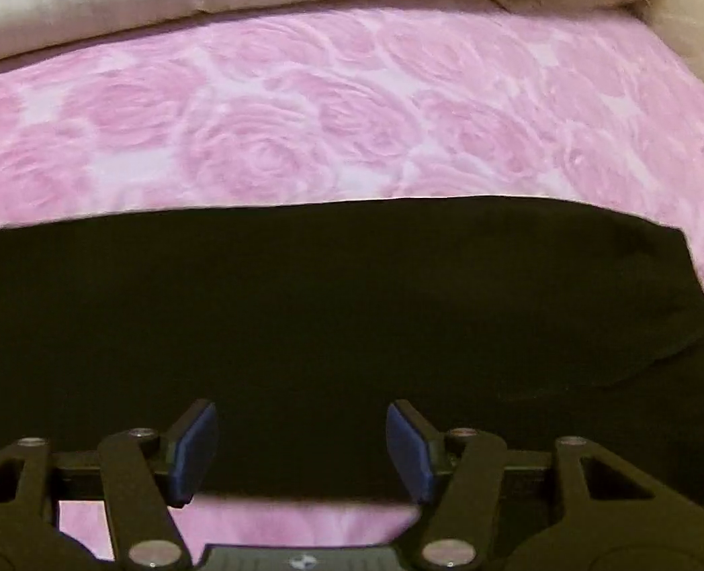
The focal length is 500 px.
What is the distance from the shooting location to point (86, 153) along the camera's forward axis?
1.215ft

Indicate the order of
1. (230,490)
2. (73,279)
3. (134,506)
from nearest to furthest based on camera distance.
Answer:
(134,506) → (230,490) → (73,279)

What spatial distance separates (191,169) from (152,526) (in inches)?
14.07

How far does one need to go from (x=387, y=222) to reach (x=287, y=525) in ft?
0.76

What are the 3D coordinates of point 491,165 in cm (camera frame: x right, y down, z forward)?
(13.2, -11.2, 44.9)

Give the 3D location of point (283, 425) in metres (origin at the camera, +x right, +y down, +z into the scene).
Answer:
(-0.041, 0.086, 0.298)

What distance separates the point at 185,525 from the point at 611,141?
22.35 inches

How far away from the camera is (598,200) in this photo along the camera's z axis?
46.0 centimetres

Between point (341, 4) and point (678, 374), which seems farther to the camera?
point (341, 4)

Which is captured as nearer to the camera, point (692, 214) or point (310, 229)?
point (310, 229)

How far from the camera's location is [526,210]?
0.42 metres

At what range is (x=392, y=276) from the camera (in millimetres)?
366

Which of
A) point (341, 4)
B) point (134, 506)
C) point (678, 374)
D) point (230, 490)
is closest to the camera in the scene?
point (134, 506)

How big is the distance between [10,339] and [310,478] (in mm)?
224

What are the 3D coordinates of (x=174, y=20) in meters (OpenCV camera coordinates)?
(-0.189, -0.294, 0.472)

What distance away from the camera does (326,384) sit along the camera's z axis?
0.32m

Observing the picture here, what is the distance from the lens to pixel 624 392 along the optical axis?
0.35 m

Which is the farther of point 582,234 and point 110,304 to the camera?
point 582,234

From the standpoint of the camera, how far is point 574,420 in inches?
13.14

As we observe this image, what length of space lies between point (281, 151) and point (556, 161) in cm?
27.7

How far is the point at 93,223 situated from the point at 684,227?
585 millimetres

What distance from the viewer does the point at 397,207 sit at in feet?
1.31

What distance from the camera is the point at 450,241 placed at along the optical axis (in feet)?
1.29
